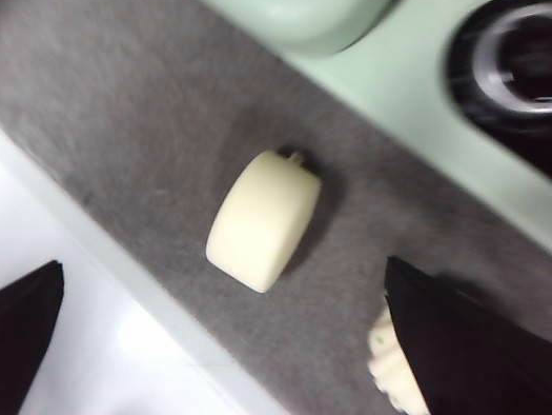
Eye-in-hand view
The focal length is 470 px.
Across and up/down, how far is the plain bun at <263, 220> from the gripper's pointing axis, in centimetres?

1.7 cm to the right; 3.0 cm down

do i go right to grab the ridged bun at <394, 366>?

Yes

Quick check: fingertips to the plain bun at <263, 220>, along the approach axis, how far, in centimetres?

8.5 cm

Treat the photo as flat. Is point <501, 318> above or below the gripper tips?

Below

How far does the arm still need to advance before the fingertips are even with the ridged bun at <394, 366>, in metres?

0.061 m

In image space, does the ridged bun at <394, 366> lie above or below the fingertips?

Below

